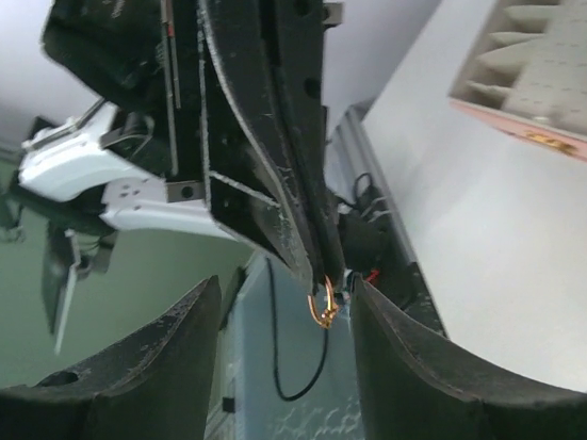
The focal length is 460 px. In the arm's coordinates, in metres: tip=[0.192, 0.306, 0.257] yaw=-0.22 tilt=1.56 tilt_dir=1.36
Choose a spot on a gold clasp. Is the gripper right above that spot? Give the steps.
Gold clasp: at (324, 319)
Going straight down, the gripper lands at: (326, 299)
Gap right in the picture ≈ -0.006 m
Gap up in the picture ≈ -0.003 m
Picture right, in the arm's axes = (cos(yaw), sin(yaw)) = (cos(-0.22), sin(-0.22)) = (0.976, -0.218)
Picture up, in the arm's axes = (-sin(yaw), cos(yaw)) = (0.218, 0.976)
Move = gap right * picture right + gap up * picture up = -0.006 * (0.976, -0.218) + (-0.003) * (0.218, 0.976) = (-0.007, -0.002) m
Goal = tip + move = (0.192, 0.306) + (-0.007, -0.002) = (0.185, 0.304) m
Distance to move = sqrt((-0.007)^2 + (-0.002)^2) = 0.007 m
Lined up (within 0.02 m)? 0.007 < 0.02, so yes
